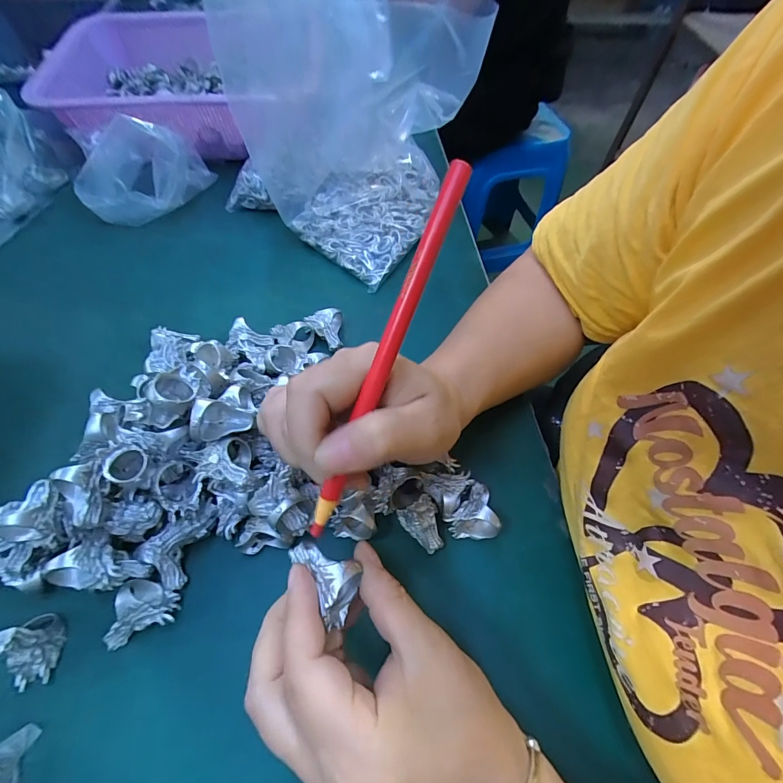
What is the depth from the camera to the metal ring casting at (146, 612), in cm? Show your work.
Edges: (104, 636), (180, 599)
Physical size parallel to the image plane: about 5.0 cm
Size in the image = sqrt((180 - 104)^2 + (636 - 599)^2) = 85 px
Focal length: about 380 px
Distance = focal length * physical size / size in the image = 380 * 5.0 / 85 = 22.4 cm
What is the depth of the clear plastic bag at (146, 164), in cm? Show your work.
Edges: (90, 211), (180, 136)
Physical size parallel to the image plane: about 12.2 cm
Size in the image = sqrt((180 - 90)^2 + (211 - 136)^2) = 117 px
Distance = focal length * physical size / size in the image = 380 * 12.2 / 117 = 39.6 cm
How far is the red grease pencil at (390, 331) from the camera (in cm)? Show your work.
Edges: (464, 160), (314, 536)
Physical size parallel to the image plane: about 17.5 cm
Size in the image = sqrt((464 - 314)^2 + (536 - 160)^2) = 405 px
Distance = focal length * physical size / size in the image = 380 * 17.5 / 405 = 16.4 cm
